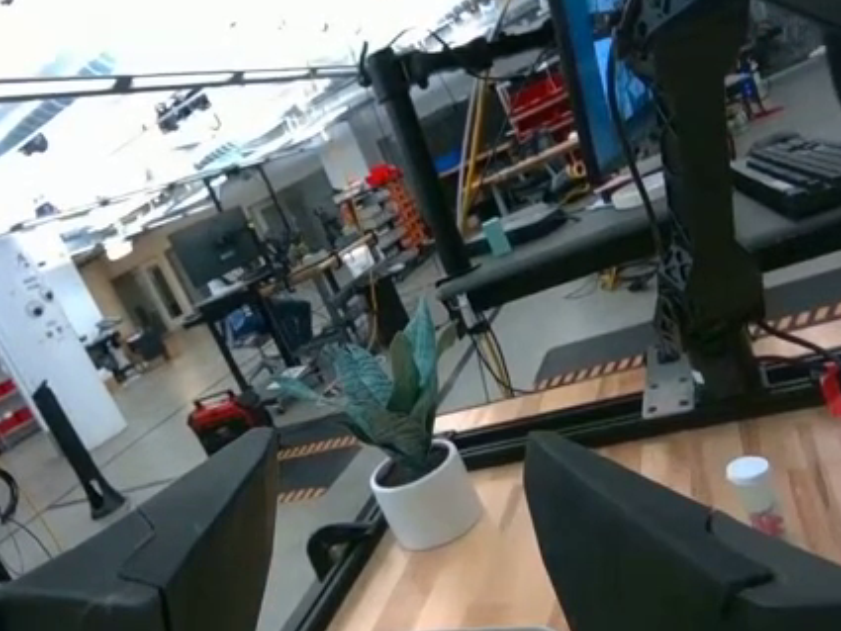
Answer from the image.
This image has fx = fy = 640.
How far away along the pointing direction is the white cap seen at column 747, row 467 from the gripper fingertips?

About 29.5cm along the axis.

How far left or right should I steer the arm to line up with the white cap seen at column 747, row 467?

Best guess: 27.1cm to the right.

